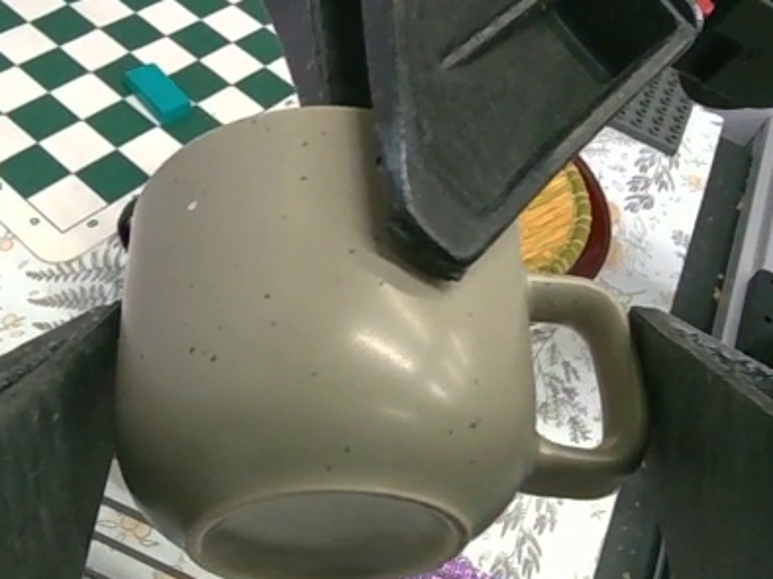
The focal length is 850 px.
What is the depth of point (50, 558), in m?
0.11
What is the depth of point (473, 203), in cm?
11.4
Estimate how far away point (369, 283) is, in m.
0.10
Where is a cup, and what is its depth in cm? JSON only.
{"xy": [334, 446], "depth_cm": 9.8}
